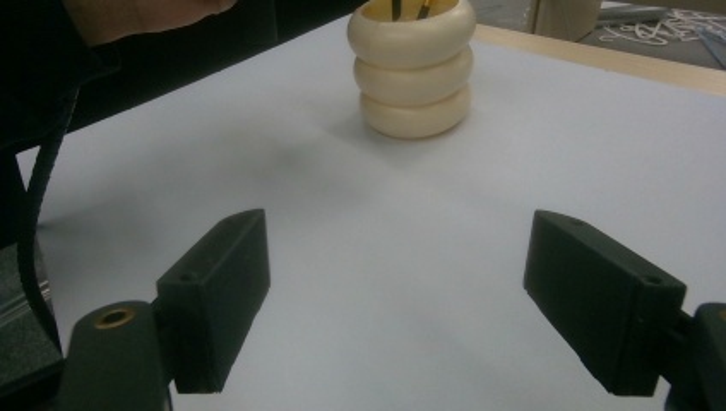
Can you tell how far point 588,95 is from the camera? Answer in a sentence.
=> From where the picture was taken, point 588,95 is about 345 millimetres away.
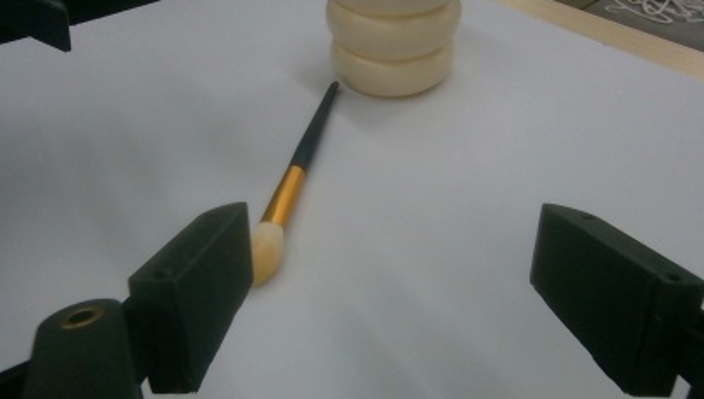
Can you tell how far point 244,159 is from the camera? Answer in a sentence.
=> From where the picture was taken, point 244,159 is about 263 millimetres away.
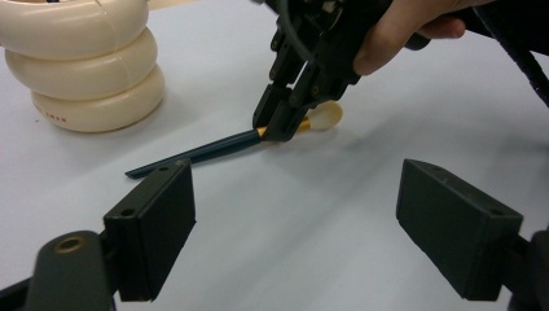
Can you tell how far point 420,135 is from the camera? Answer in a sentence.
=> From where the picture was taken, point 420,135 is about 270 millimetres away.
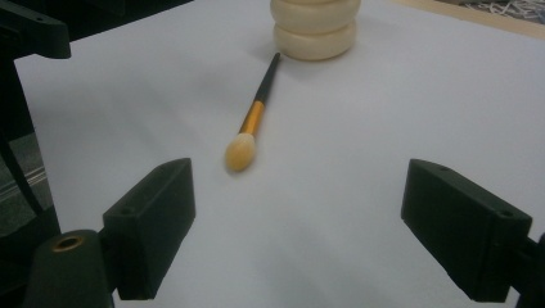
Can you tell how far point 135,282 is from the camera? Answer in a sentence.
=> From where the picture was taken, point 135,282 is about 68 millimetres away.
